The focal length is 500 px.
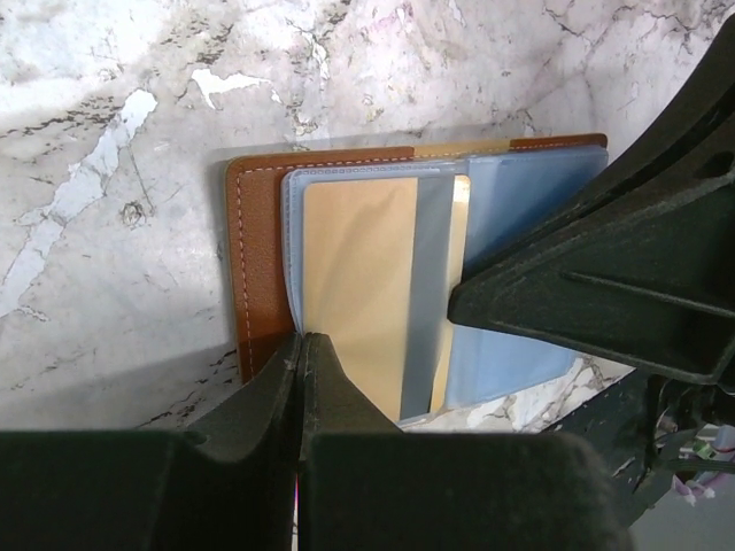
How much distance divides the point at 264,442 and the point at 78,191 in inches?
3.09

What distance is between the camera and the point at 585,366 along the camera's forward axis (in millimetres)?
278

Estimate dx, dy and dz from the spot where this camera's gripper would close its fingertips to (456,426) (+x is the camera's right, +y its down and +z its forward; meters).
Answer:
(0.057, 0.045, 0.071)

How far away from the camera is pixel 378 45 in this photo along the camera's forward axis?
0.153 m

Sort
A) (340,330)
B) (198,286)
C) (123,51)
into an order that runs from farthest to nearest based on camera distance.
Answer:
(340,330)
(198,286)
(123,51)

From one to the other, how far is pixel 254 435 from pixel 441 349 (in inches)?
4.48

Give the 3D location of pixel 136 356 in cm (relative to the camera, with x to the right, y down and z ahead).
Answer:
(-6.1, 2.1, 12.6)

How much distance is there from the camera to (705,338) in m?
0.159

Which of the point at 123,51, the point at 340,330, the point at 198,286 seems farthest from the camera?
the point at 340,330

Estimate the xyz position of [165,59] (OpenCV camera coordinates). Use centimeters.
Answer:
(-4.8, -5.2, 11.6)

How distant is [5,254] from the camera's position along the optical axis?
4.06 inches

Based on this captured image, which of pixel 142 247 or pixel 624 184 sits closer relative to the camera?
pixel 142 247

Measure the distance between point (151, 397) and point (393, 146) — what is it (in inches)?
4.19

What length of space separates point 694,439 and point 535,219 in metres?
0.310

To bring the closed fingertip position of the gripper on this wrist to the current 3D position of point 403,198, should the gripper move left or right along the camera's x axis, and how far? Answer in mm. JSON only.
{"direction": "right", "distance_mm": 29}

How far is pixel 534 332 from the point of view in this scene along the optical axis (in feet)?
0.544

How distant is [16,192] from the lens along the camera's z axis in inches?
4.02

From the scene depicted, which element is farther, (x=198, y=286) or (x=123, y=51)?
(x=198, y=286)

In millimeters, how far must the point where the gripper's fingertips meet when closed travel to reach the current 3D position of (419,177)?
60

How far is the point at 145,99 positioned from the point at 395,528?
4.57 inches

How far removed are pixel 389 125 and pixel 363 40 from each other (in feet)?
0.087

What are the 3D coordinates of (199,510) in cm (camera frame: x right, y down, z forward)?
(-1.4, 1.9, 3.9)

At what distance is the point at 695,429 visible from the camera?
362mm

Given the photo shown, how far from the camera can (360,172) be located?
0.462ft

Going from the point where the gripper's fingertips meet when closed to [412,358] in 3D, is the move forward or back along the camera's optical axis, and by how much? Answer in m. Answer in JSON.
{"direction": "forward", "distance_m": 0.024}

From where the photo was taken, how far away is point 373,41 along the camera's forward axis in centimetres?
15.1

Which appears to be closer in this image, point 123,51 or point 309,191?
point 123,51
